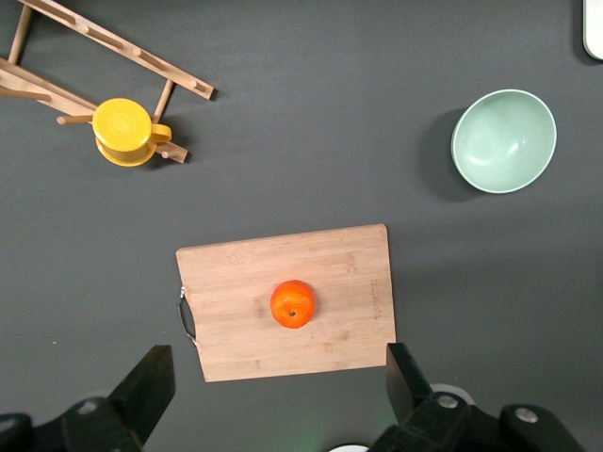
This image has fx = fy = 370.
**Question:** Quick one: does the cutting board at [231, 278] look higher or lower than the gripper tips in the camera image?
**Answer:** Higher.

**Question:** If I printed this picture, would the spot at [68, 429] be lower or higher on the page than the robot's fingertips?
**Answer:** Lower.

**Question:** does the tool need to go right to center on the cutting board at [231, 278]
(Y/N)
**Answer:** N.

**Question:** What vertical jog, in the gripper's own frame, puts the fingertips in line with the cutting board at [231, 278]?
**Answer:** Down: 5.1 cm.

